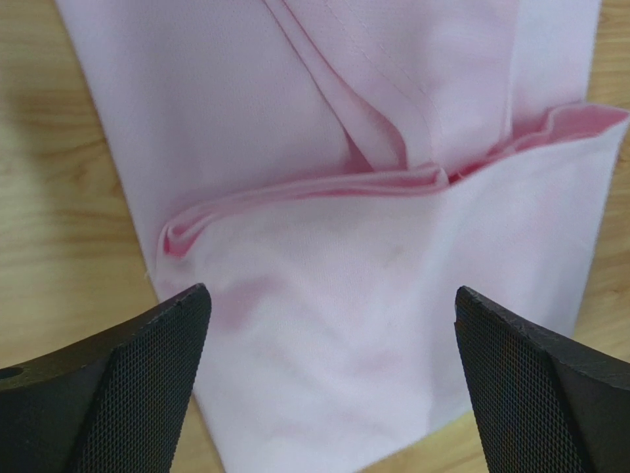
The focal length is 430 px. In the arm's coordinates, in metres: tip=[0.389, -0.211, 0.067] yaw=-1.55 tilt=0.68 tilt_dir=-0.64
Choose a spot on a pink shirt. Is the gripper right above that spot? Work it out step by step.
Pink shirt: pixel (351, 296)
Where the gripper would land: (281, 246)
Offset right in the image ≈ 0.036 m
Offset up in the image ≈ -0.034 m
Image right, in the arm's axes = (cos(yaw), sin(yaw)) = (cos(-1.55), sin(-1.55)) = (0.021, -1.000)
Image up, in the arm's axes = (-sin(yaw), cos(yaw)) = (1.000, 0.021)
Move = offset right * image right + offset up * image up = 0.036 * (0.021, -1.000) + (-0.034) * (1.000, 0.021) = (-0.033, -0.037) m
New position = tip + move = (0.389, -0.211) + (-0.033, -0.037) = (0.356, -0.248) m
Distance to move = sqrt((-0.033)^2 + (-0.037)^2) = 0.050 m
Lined up (within 0.02 m)? 0.050 >= 0.02, so no
